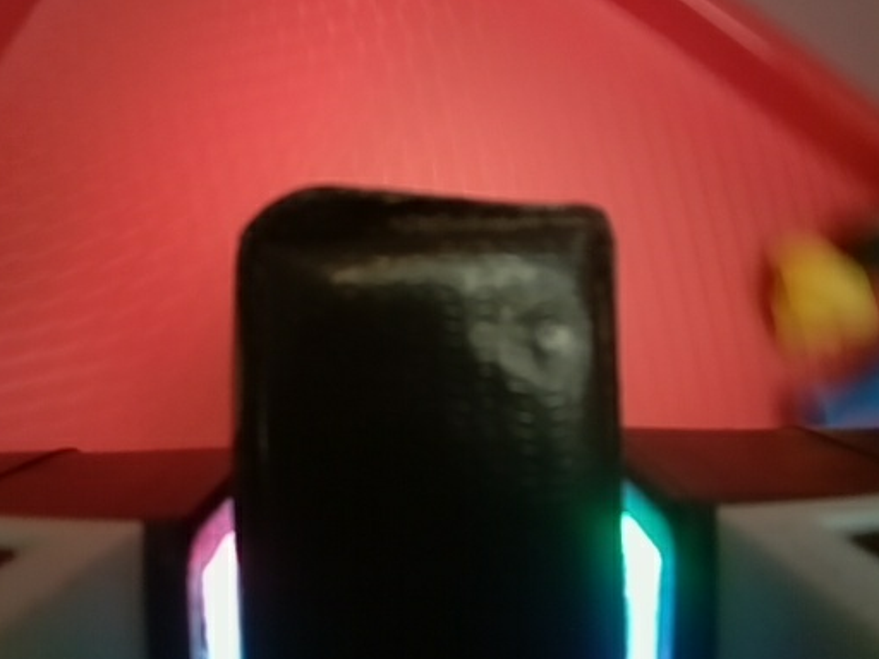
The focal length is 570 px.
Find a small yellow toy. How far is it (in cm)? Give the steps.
Location: (824, 311)
Opposite edges: (815, 237), (830, 352)
Size in the image = sqrt((830 - 815)^2 + (352 - 237)^2) = 116 px
True size: about 4.5 cm
Depth = focal length * true size / size in the image = 570 * 4.5 / 116 = 22.1 cm
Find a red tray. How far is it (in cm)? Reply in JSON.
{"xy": [184, 42], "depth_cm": 18.9}
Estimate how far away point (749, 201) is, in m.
0.21
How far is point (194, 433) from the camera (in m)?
0.19
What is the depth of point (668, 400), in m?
0.20
